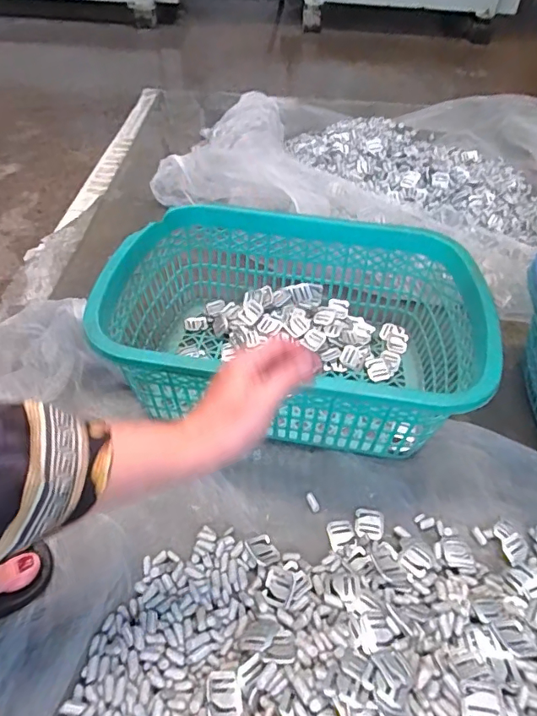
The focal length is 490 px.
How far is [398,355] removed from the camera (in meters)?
0.730

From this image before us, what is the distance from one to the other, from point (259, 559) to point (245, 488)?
8.9 centimetres

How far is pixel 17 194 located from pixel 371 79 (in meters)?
1.692

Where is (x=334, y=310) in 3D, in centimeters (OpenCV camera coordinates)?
(10.2, -7.3, 75.1)

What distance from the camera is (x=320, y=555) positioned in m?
0.512

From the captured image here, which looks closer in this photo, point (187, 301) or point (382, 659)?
point (382, 659)

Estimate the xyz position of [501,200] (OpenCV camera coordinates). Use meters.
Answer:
(0.459, -0.311, 0.965)

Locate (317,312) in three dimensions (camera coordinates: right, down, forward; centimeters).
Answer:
(7.4, -6.9, 74.6)

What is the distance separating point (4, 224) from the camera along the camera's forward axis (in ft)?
3.966

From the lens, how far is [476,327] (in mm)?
569

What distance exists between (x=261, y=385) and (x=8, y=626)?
1.110 ft

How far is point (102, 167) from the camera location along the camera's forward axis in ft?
3.768

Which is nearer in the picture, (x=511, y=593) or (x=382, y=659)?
(x=382, y=659)

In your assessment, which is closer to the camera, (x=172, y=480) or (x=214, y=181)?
(x=172, y=480)

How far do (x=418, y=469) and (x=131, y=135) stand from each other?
113.0cm

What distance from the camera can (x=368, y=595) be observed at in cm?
47.2

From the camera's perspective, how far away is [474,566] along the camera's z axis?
51.3 centimetres

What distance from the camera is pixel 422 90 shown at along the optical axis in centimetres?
217.1

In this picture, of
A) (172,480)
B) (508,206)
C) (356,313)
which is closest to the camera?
(172,480)

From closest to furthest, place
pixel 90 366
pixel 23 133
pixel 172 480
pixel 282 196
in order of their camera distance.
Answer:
pixel 172 480 → pixel 90 366 → pixel 282 196 → pixel 23 133

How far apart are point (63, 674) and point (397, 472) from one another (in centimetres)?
39.6

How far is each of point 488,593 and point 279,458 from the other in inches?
10.26

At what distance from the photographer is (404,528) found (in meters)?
0.535
